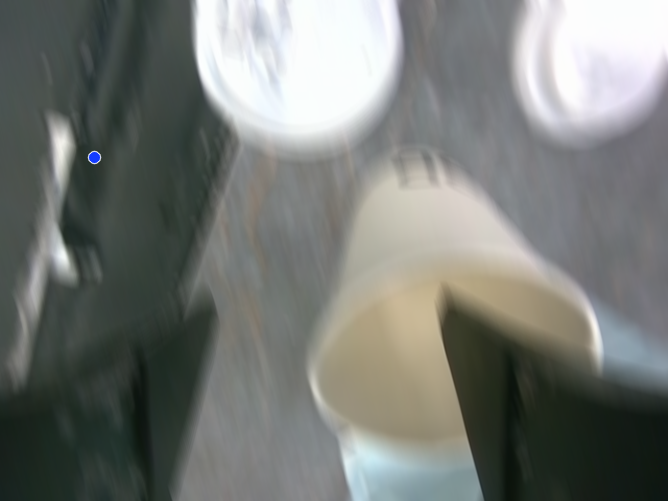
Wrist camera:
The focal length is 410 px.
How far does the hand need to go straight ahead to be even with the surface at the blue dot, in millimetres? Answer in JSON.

{"answer_mm": 63}

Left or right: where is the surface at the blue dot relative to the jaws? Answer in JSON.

{"answer": "left"}

